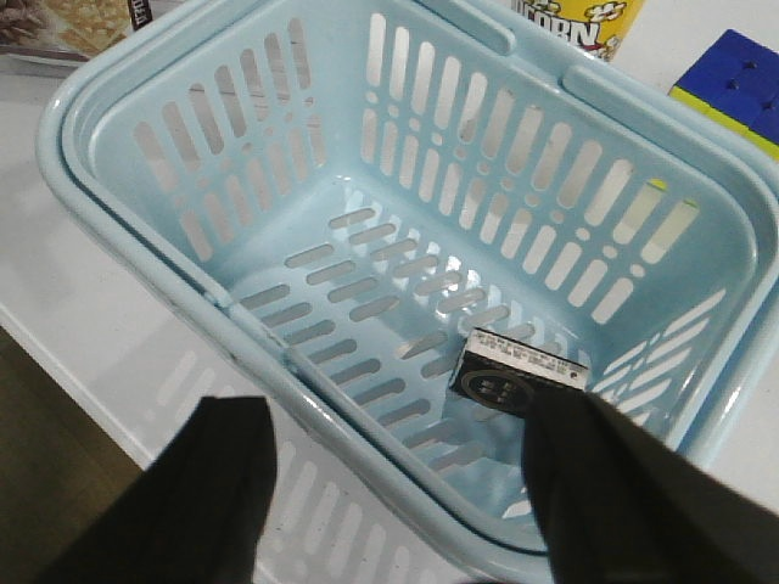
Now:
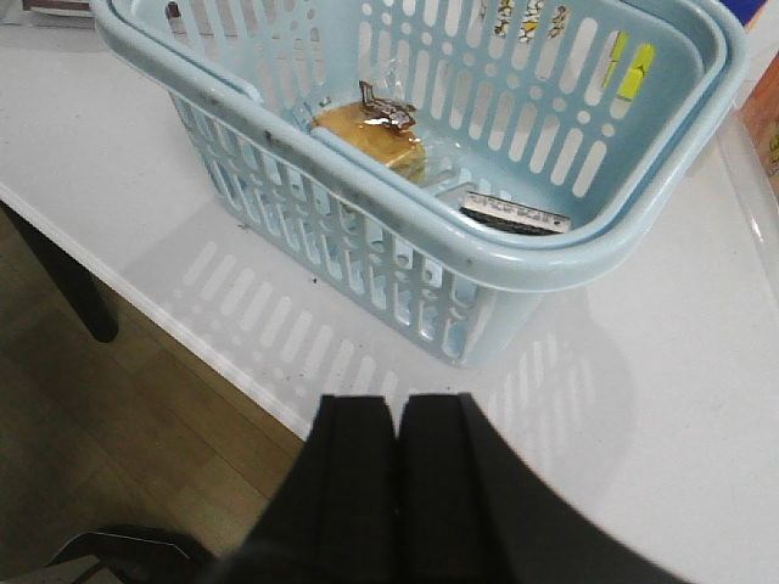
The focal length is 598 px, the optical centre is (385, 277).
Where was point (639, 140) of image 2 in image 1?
[672, 294]
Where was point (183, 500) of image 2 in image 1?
hidden
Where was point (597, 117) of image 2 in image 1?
[625, 256]
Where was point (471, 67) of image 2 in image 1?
[486, 177]
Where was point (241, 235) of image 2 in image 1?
hidden
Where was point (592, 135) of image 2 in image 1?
[618, 271]
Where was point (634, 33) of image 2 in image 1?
[676, 186]
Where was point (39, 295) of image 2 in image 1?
hidden
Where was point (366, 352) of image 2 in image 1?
[353, 498]
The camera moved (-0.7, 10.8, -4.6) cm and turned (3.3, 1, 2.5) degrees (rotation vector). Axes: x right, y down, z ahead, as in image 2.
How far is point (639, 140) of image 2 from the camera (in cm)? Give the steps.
Match in image 1: (672, 294)
Lens distortion: small
Without the rotation = (672, 294) rotated by (-3.3, -1, -2.5) degrees = (661, 316)
Parallax in y = 316 − 140 = 176 px
Pixels from centre = 316 − 277 = 39 px
Depth = (focal length × move down − pixels from centre × move ahead) ÷ parallax = (598 × 10.8 − 39 × (-4.6)) ÷ 176 = (6458.4 − (-179.4)) ÷ 176 = 6637.8 ÷ 176 = 37.7 cm
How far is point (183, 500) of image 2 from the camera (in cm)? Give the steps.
Match in image 1: hidden, so can't triangulate
Estimated depth ≈ 111.7 cm
